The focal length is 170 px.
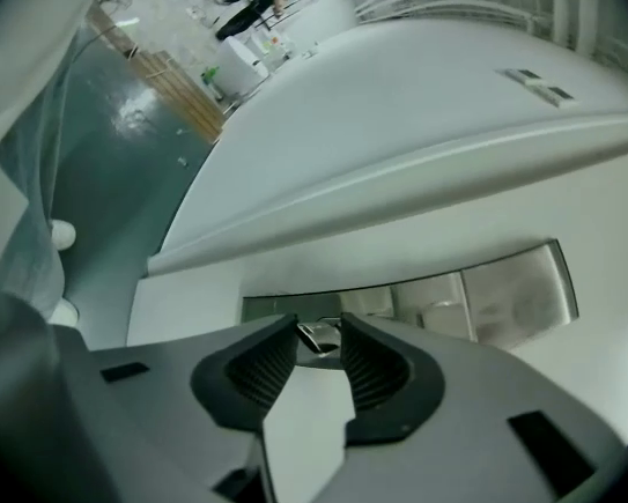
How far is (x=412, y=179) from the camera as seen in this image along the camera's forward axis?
21.0 centimetres

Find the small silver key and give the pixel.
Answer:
[316, 338]

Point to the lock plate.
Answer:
(499, 296)

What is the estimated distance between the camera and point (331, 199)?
0.879 feet

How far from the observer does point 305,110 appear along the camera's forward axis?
1.786 feet

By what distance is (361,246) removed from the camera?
0.577ft

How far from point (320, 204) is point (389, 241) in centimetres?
14.4

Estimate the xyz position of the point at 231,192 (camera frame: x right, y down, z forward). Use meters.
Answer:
(-0.266, -0.186, 0.514)

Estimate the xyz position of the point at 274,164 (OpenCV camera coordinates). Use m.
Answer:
(-0.111, -0.242, 0.448)

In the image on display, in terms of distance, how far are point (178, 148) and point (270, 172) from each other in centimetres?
98.3

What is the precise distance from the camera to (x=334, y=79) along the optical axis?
59.8cm

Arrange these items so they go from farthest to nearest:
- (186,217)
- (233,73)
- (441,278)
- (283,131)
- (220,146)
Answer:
(233,73) > (220,146) > (186,217) > (283,131) > (441,278)

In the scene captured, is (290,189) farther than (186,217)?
No

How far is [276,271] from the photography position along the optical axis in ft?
0.719

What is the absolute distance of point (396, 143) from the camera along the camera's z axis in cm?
26.5

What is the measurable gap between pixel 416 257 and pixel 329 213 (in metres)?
0.150

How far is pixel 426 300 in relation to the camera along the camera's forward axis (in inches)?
4.82

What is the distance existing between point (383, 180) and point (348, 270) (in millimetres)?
149

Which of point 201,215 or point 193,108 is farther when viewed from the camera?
point 193,108
